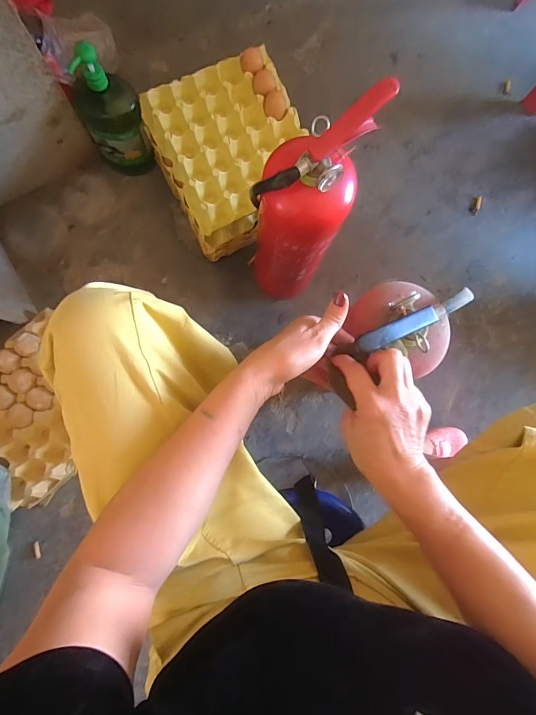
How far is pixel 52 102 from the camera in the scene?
2.155 ft

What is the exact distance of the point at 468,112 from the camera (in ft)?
3.016

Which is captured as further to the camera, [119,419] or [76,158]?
[76,158]

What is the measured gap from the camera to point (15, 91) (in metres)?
0.610

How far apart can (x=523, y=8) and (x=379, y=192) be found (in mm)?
677

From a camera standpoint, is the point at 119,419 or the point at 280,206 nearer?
the point at 119,419

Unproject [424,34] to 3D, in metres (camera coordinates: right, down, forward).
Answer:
(0.407, -0.839, 0.951)

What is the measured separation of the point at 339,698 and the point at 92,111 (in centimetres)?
88.6

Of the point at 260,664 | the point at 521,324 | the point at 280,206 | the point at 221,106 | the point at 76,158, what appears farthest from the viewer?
the point at 521,324

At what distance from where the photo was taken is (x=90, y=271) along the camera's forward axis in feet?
2.636

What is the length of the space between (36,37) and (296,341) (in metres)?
0.682

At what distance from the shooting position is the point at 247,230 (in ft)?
2.488

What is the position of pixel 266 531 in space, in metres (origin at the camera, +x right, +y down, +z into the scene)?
(-0.002, 0.207, 0.438)

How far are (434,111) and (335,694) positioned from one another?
1.146 metres

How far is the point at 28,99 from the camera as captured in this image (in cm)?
63.1

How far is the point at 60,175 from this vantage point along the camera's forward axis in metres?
0.802

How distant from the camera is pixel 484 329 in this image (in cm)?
88.5

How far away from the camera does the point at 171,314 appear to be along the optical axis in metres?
0.378

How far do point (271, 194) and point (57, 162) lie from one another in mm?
562

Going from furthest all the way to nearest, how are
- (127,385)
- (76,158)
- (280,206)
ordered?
1. (76,158)
2. (280,206)
3. (127,385)

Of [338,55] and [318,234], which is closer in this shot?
[318,234]

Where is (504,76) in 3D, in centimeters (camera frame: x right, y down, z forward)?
(60.5, -72.1, 94.0)

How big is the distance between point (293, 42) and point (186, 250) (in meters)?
0.600
